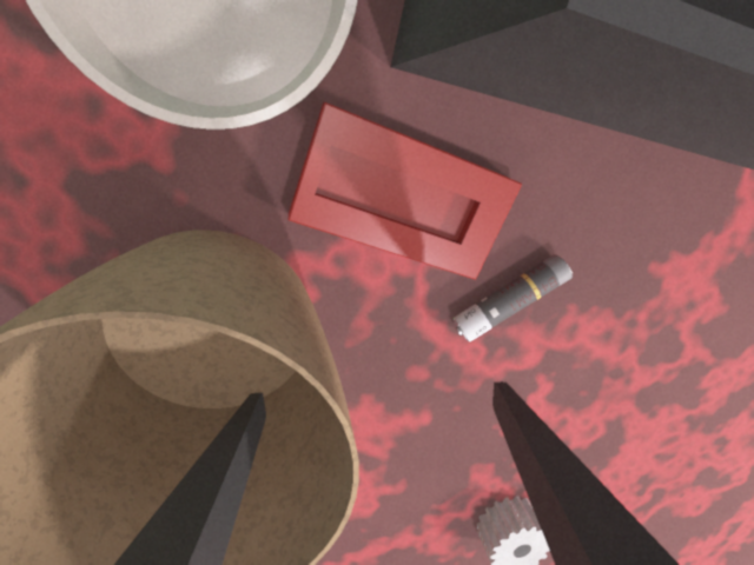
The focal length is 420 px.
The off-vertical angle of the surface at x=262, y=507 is 5 degrees.
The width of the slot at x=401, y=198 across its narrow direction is 0.6 in.
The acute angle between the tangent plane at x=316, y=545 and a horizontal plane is 88 degrees.
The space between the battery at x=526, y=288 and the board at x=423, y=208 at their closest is 0.5 in.
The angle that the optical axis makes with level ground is 65 degrees.
